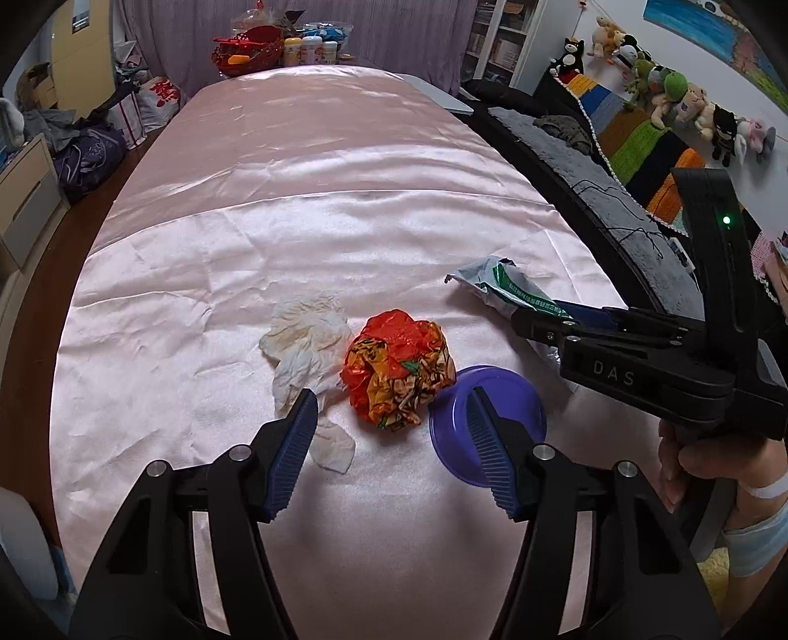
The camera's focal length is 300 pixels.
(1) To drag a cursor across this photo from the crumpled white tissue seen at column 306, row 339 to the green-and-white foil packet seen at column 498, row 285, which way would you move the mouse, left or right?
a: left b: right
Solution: b
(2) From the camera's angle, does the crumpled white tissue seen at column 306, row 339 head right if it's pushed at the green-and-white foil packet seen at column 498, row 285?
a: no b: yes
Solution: b
